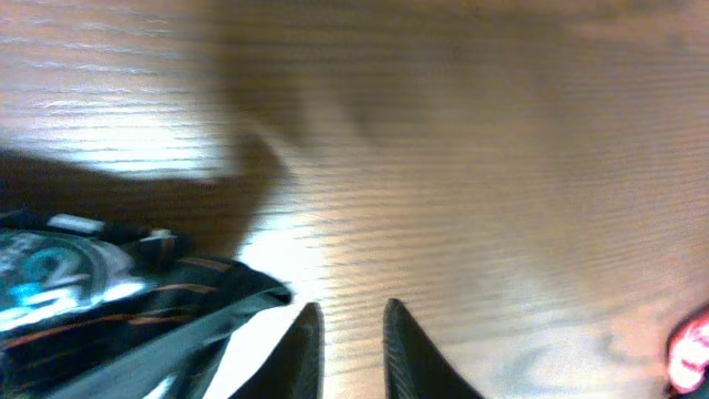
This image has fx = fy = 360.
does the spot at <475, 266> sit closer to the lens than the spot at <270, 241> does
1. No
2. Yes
1

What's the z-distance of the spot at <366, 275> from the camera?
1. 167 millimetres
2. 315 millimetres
1

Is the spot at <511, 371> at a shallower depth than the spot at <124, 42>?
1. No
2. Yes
1

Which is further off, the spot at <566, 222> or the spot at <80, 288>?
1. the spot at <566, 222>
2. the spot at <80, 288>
1

